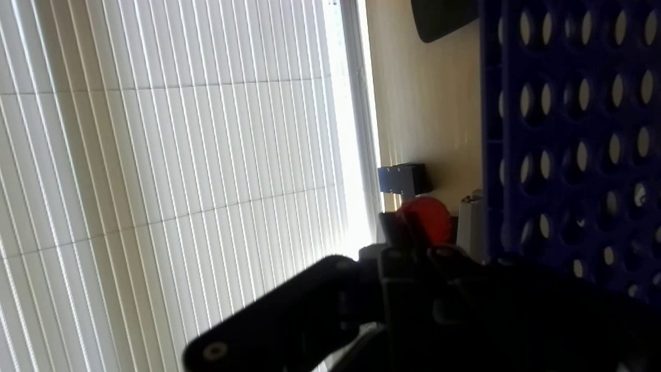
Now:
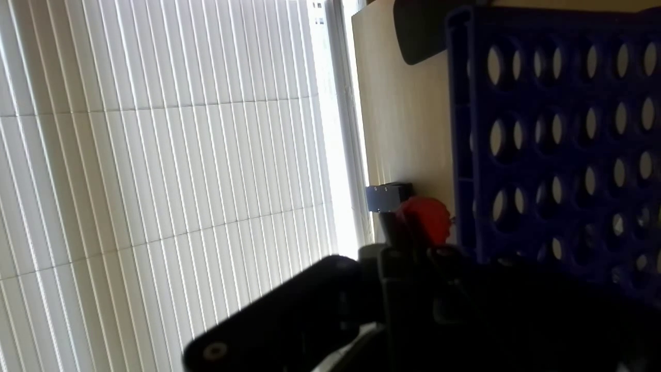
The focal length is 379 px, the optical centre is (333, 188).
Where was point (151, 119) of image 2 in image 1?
[166, 98]
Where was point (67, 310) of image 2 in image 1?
[86, 285]
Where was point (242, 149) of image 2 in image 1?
[256, 130]
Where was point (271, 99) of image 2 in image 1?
[284, 80]
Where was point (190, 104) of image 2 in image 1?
[204, 84]
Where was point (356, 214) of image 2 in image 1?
[367, 195]
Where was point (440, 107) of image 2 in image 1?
[456, 87]
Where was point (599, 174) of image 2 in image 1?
[624, 142]
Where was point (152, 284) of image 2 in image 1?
[167, 262]
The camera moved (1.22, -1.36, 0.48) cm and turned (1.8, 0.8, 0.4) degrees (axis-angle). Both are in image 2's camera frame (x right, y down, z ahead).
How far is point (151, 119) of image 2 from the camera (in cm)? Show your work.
In image 1: (166, 98)
Lens distortion: small
Corrected for the turn = (166, 98) rotated by (-1.8, -0.8, -0.4) degrees = (160, 111)
Parallax in x = 160 - 151 = 9 px, too small to triangulate
Depth by eye ≈ 62.4 cm
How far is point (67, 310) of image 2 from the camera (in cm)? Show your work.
In image 1: (86, 285)
Lens distortion: small
Corrected for the turn = (86, 285) rotated by (-1.8, -0.8, -0.4) degrees = (77, 301)
Parallax in x = 77 - 67 = 10 px
Pixels from centre = 77 - 333 = -256 px
Depth = (focal length × move right - pixels from centre × move ahead) / parallax = (379 × 1.22 - (-256) × 0.48) / 10 = (462.38 - (-122.88)) / 10 = 585.26 / 10 = 58.5 cm
